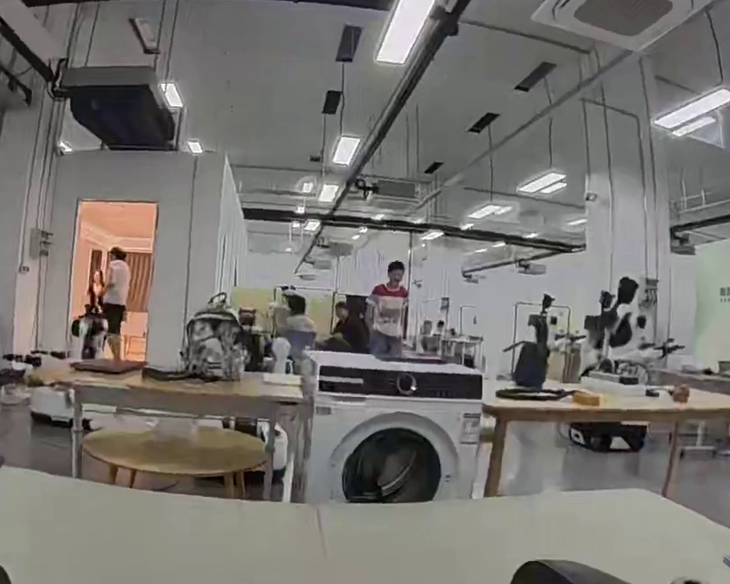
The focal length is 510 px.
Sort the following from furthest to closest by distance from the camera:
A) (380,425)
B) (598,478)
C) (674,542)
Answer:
(598,478) > (380,425) > (674,542)

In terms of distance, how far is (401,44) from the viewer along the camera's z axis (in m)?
4.26

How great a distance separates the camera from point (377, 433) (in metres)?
1.66

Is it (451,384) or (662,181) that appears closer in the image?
(451,384)

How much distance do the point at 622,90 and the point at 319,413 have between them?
7.42m

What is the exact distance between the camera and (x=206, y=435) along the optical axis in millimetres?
2064

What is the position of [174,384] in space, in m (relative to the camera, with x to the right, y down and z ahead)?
(-0.652, 0.318, 1.636)

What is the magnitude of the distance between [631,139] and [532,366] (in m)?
5.99

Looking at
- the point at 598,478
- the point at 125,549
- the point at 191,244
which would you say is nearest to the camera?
the point at 125,549

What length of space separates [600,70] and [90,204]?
6868 millimetres

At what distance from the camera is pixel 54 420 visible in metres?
3.46

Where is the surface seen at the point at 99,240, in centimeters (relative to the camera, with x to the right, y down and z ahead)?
(-359.4, -75.5, 625.5)

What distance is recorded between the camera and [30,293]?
5355 millimetres

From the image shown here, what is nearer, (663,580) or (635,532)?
(663,580)

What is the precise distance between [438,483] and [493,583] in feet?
3.08

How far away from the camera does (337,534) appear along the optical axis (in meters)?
0.94

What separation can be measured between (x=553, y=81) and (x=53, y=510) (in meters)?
9.10

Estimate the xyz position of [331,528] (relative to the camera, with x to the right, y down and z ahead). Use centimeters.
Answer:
(-5.4, 48.8, 97.6)

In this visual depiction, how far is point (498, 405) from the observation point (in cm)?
177.1

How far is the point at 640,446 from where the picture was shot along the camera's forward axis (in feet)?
13.86

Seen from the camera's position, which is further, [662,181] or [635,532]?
[662,181]

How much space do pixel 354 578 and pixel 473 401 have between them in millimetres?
1026

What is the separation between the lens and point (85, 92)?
4.70 metres
